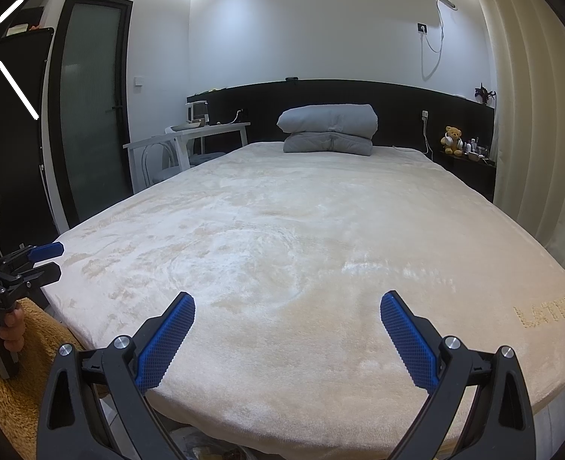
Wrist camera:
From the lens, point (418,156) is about 1.36 metres away.
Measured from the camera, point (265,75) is 1.79 metres away.
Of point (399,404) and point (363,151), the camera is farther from point (363,151).
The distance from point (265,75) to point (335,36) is 0.76 metres.
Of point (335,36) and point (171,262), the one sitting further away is point (335,36).
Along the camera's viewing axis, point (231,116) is 1.99 metres out.
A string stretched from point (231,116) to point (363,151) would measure 1.32 metres.
